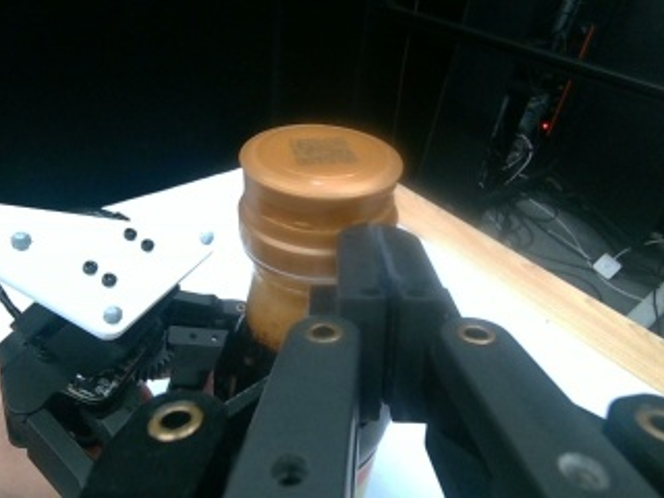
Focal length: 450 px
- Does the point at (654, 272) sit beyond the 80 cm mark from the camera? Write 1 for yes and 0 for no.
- 1
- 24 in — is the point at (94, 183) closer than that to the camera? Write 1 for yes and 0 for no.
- 0
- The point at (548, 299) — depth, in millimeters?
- About 466 mm.
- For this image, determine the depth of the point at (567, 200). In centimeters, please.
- About 191.9 cm.
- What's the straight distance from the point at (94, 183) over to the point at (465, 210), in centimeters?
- Around 127.0 cm.
